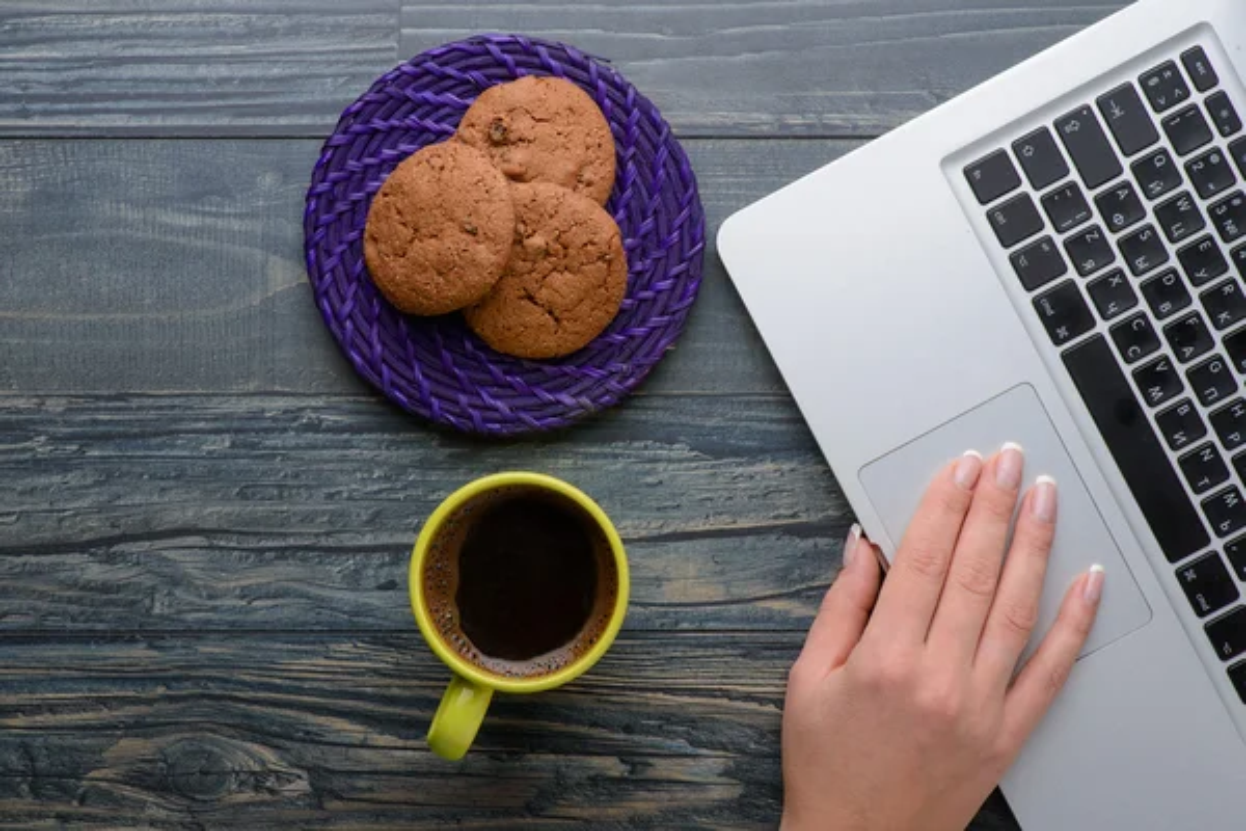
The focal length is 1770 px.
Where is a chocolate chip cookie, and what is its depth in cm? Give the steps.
Location: (553, 277)
Opposite edges: (520, 356), (588, 198)
Size in pixels = sqrt((588 - 520)**2 + (356 - 198)**2) = 172 px
True size ~ 6.8 cm
Depth = focal length * true size / size in pixels = 1770 * 6.8 / 172 = 70.0 cm
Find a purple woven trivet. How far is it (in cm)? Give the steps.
Location: (445, 343)
Opposite edges: (316, 165), (682, 323)
Size in pixels = sqrt((682 - 316)**2 + (323 - 165)**2) = 399 px
True size ~ 16.2 cm
Depth = focal length * true size / size in pixels = 1770 * 16.2 / 399 = 71.9 cm
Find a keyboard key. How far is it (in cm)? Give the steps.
Location: (1136, 449)
Opposite edges: (1080, 343), (1190, 553)
Size in pixels = sqrt((1190 - 1080)**2 + (553 - 343)**2) = 237 px
True size ~ 9.1 cm
Depth = focal length * true size / size in pixels = 1770 * 9.1 / 237 = 68.0 cm
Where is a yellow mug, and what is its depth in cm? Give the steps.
Location: (476, 676)
Opposite edges: (449, 759), (545, 476)
Size in pixels = sqrt((545 - 449)**2 + (759 - 476)**2) = 299 px
True size ~ 11.2 cm
Depth = focal length * true size / size in pixels = 1770 * 11.2 / 299 = 66.3 cm
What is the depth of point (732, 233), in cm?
71.1
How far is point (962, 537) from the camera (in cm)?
69.9
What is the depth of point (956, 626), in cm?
69.9
